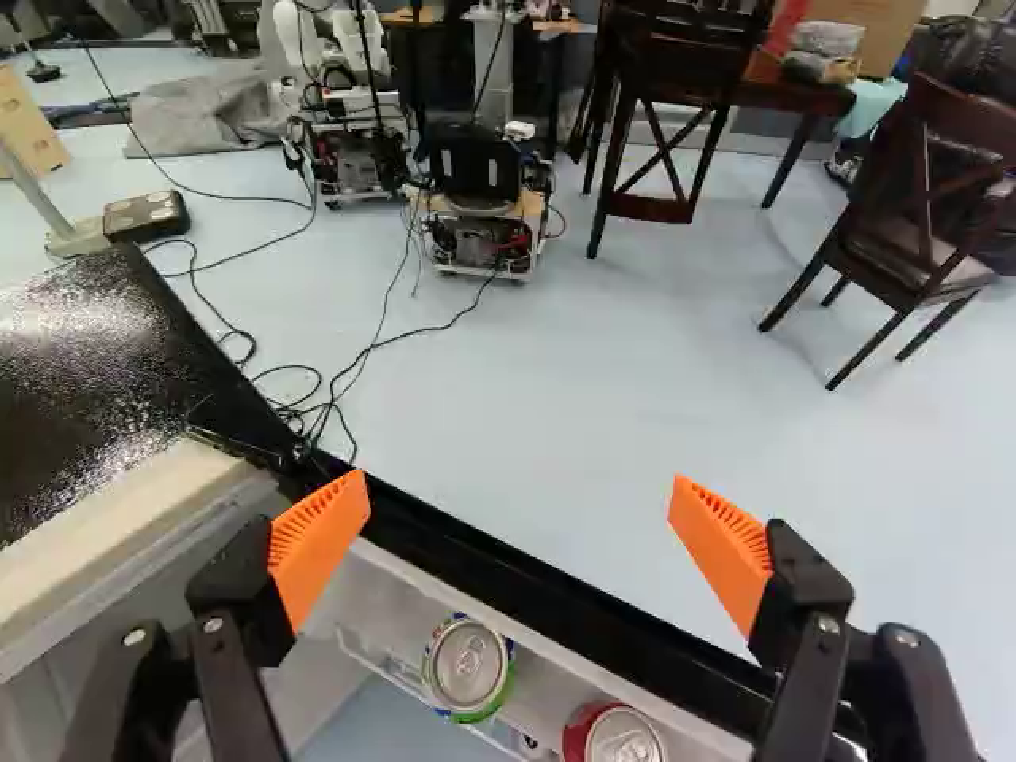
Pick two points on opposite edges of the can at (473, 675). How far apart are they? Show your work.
Real span ≈ 5.9 cm
Endpoints: (426, 651), (507, 692)
Apparent span = √((507 − 426)² + (692 − 651)²) = 91 px
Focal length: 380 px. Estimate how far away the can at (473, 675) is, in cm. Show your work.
Distance = focal length × real span ÷ apparent span = 380 × 5.9 ÷ 91 = 24.6 cm
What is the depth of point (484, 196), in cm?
137.5
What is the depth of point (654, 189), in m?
2.32
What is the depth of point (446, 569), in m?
0.24
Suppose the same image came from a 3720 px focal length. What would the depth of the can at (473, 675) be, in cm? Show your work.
Distance = focal length × real span ÷ apparent span = 3720 × 5.9 ÷ 91 = 241.2 cm
